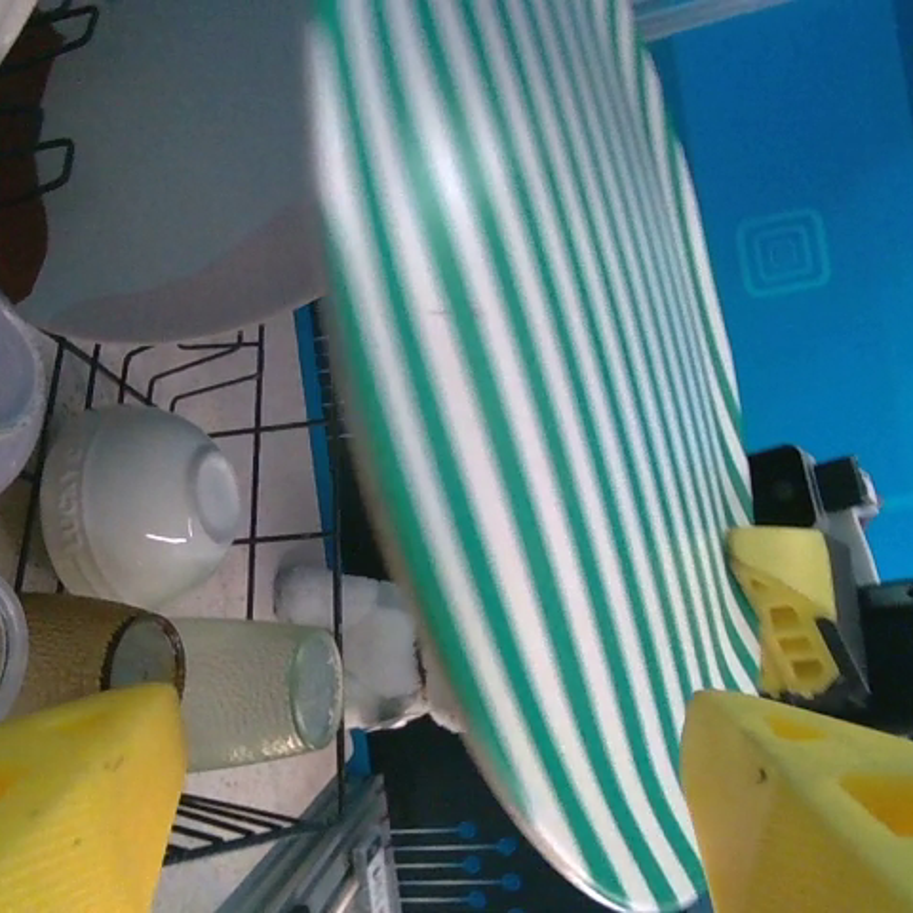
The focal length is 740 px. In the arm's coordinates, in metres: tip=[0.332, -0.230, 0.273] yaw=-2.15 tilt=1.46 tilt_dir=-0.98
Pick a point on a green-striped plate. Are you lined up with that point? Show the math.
Green-striped plate: at (541, 388)
Where the gripper would land, going straight down: (430, 727)
Error right in the picture ≈ 0.004 m
Error up in the picture ≈ 0.058 m
Picture right, in the arm's axes = (cos(yaw), sin(yaw)) = (cos(-2.15), sin(-2.15)) = (-0.547, -0.837)
Picture up, in the arm's axes = (-sin(yaw), cos(yaw)) = (0.837, -0.547)
Move = error right * picture right + error up * picture up = 0.004 * (-0.547, -0.837) + 0.058 * (0.837, -0.547) = (0.046, -0.035) m
Goal = tip + move = (0.332, -0.230) + (0.046, -0.035) = (0.378, -0.265) m
Distance to move = sqrt(0.046^2 + (-0.035)^2) = 0.058 m
Lined up (within 0.02 m)? 0.058 >= 0.02, so no
